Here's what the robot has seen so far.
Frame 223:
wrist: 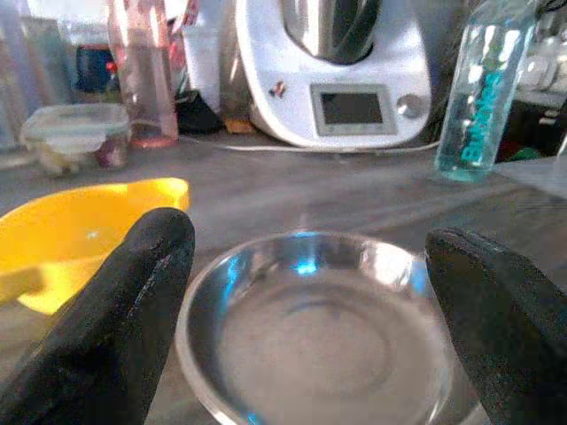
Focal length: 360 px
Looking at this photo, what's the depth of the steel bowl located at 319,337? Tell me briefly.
The depth is 20.7 centimeters.
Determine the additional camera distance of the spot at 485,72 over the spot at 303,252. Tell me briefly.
About 14.0 centimeters further away.
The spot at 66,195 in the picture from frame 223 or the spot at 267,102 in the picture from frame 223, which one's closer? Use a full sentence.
The spot at 66,195 in the picture from frame 223 is closest.
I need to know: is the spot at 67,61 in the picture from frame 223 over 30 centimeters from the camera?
yes
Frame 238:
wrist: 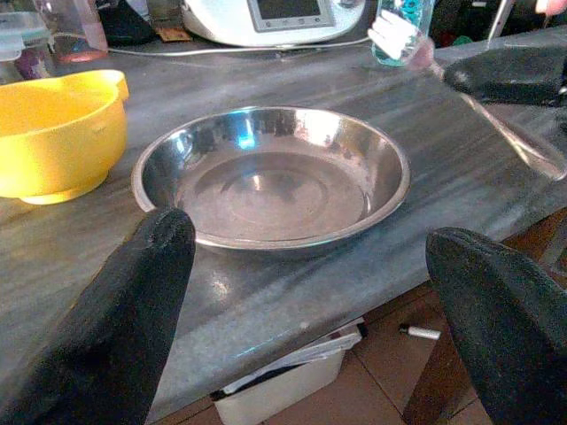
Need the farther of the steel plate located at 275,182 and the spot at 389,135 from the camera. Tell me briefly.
The spot at 389,135 is the more distant one.
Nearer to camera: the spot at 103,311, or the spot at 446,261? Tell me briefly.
That would be the spot at 103,311.
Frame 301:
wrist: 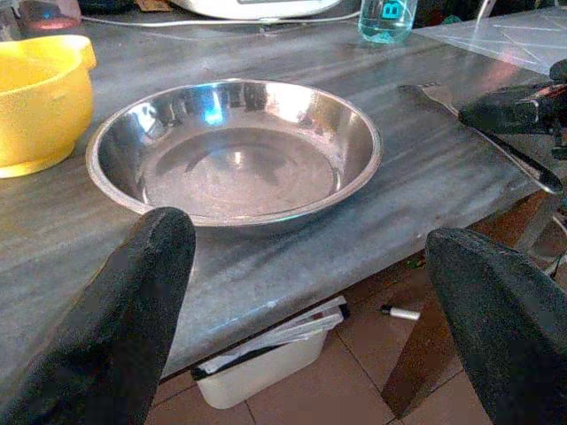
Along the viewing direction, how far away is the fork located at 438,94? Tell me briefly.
Around 33.0 centimeters.
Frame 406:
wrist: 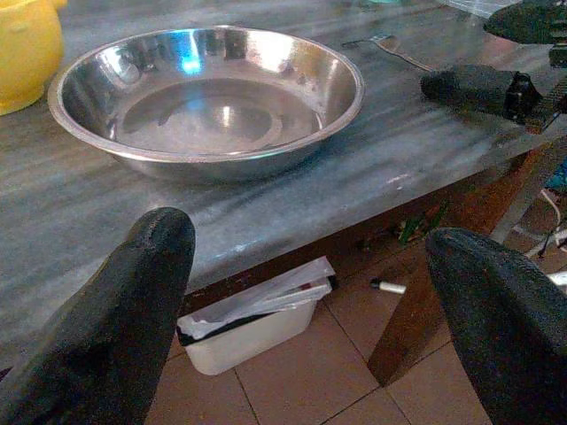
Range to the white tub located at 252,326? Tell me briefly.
About 67.4 centimeters from the camera.
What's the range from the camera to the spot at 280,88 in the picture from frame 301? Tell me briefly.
Estimated at 25.5 centimeters.
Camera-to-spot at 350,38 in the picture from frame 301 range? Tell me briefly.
Its depth is about 47.1 centimeters.
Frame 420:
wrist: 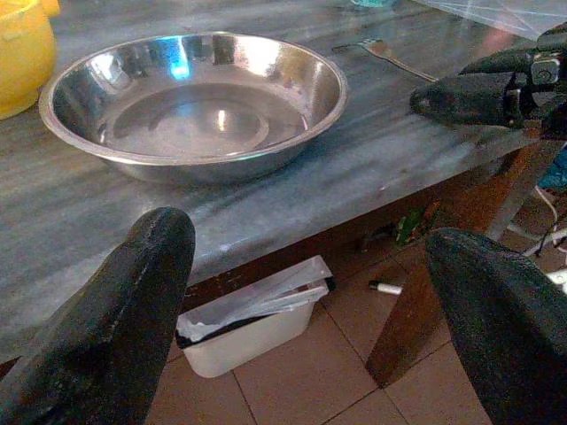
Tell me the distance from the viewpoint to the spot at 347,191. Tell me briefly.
Its depth is about 18.8 centimeters.
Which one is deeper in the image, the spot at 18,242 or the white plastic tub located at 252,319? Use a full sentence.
The white plastic tub located at 252,319 is the more distant one.
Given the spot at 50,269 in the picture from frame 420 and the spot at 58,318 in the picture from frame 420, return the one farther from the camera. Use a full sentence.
The spot at 50,269 in the picture from frame 420 is deeper.
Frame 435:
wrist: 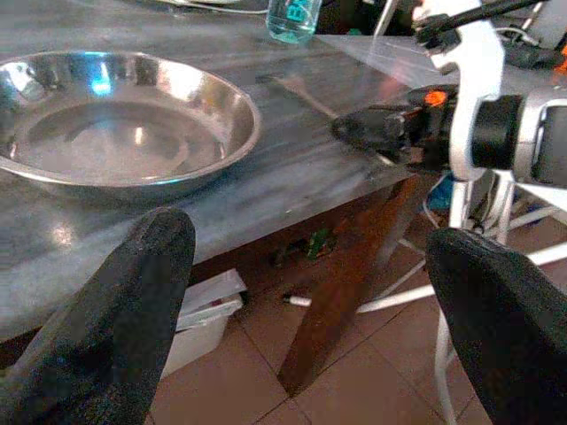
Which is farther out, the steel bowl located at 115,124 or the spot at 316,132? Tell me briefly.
The spot at 316,132 is farther.
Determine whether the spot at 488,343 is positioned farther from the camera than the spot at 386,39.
no
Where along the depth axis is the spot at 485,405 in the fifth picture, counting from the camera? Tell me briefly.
Roughly 7.4 centimeters from the viewpoint.
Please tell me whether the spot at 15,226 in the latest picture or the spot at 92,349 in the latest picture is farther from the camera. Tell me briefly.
The spot at 15,226 in the latest picture.
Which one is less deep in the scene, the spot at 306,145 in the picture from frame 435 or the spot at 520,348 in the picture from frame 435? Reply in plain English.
Going with the spot at 520,348 in the picture from frame 435.
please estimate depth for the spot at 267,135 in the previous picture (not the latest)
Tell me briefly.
Its depth is about 22.0 centimeters.
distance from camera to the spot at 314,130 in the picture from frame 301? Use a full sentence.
The spot at 314,130 in the picture from frame 301 sits about 24.9 centimeters away.
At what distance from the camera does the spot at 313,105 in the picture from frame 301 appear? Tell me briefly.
I'd estimate 25.0 centimeters.
